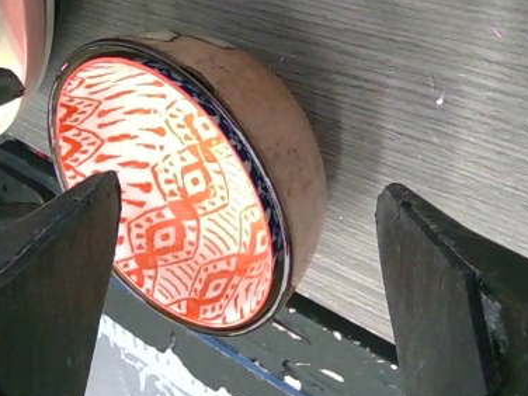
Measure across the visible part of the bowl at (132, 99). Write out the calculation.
Real size ≈ 11.3 cm
Opposite edges: (117, 37), (277, 308)
Size in pixels = √((277 − 117)² + (308 − 37)²) = 315 px
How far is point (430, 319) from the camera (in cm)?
10.3
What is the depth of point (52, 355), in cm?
10.4
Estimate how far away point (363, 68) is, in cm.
23.6
